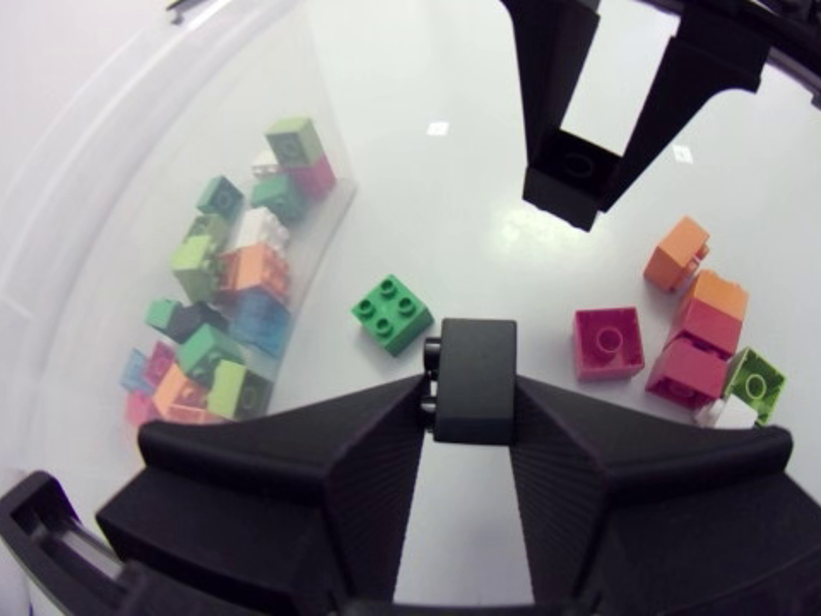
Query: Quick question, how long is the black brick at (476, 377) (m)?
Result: approx. 0.034m
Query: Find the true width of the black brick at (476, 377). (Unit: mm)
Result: approx. 20mm
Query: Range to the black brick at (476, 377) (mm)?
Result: approx. 98mm
